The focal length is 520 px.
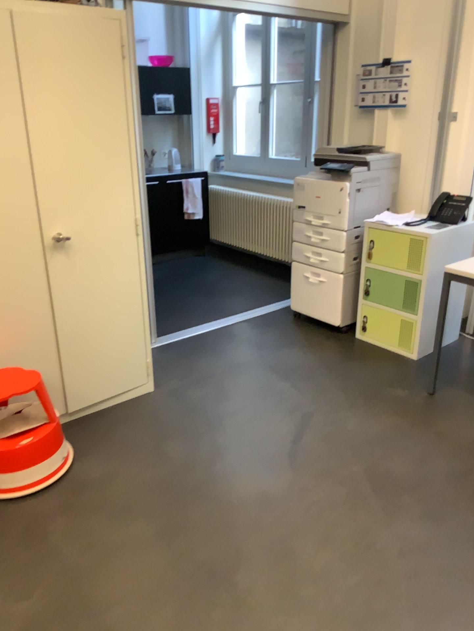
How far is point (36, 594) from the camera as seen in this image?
1.72m

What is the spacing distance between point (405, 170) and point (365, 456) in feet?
6.94

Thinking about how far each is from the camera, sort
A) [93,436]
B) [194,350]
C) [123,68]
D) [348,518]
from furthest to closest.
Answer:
[194,350] → [93,436] → [123,68] → [348,518]

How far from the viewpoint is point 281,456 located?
2.39 meters

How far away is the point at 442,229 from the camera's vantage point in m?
3.00

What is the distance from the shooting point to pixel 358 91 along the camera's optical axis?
3.79 meters

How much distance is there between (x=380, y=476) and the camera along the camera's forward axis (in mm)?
2258

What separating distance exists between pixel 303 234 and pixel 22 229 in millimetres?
2060

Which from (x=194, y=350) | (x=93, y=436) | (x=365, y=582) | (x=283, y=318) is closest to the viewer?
(x=365, y=582)

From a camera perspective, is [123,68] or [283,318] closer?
[123,68]

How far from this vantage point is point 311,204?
3632 millimetres

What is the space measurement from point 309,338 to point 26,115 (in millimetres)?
2252

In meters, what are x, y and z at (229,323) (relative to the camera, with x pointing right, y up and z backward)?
(-0.05, -0.06, -3.88)

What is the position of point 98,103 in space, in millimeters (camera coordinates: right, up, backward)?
(-613, 941, -2303)

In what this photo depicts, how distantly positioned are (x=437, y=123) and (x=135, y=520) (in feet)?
9.74

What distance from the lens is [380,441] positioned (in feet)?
8.19

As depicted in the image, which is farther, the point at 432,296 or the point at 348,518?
the point at 432,296

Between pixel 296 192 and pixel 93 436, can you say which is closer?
pixel 93 436

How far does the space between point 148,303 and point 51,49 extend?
4.23 feet

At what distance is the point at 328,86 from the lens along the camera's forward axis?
4.07 metres

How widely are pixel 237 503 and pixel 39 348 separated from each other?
1.16 metres

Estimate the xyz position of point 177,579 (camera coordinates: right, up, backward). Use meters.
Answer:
(-0.20, -0.89, -1.76)

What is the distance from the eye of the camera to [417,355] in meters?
3.31
